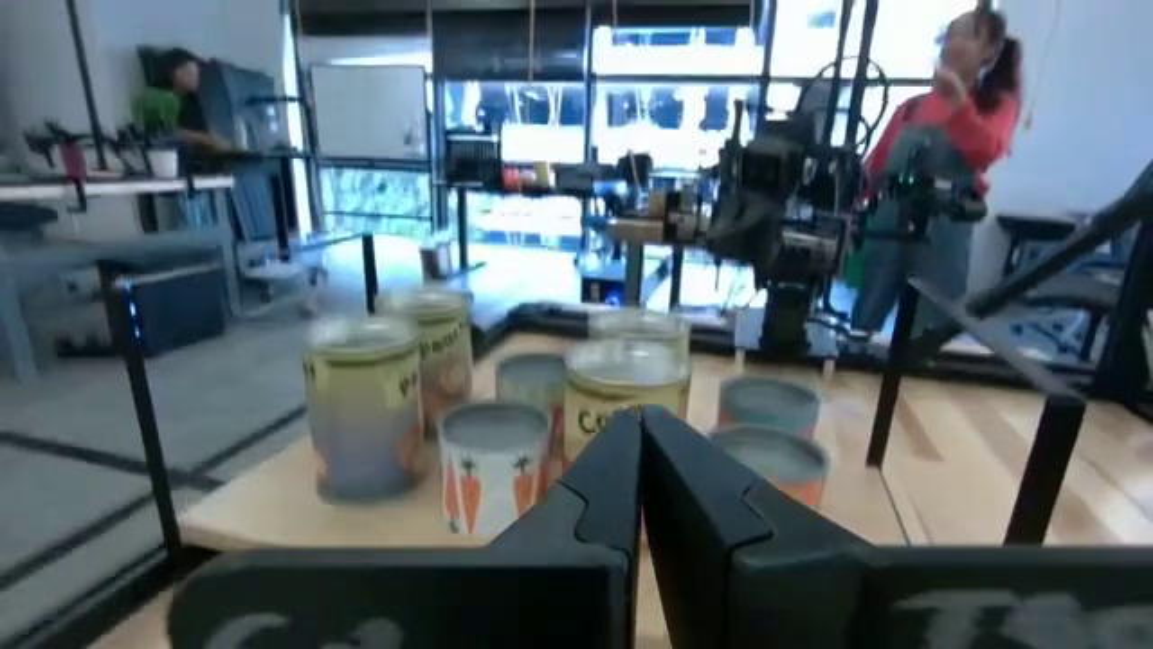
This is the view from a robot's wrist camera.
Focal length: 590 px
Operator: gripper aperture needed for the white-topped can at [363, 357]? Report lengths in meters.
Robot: ~0.060 m
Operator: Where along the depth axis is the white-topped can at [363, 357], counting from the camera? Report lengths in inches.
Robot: ~12.4 in
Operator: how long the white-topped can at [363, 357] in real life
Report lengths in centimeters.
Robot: ~10.5 cm
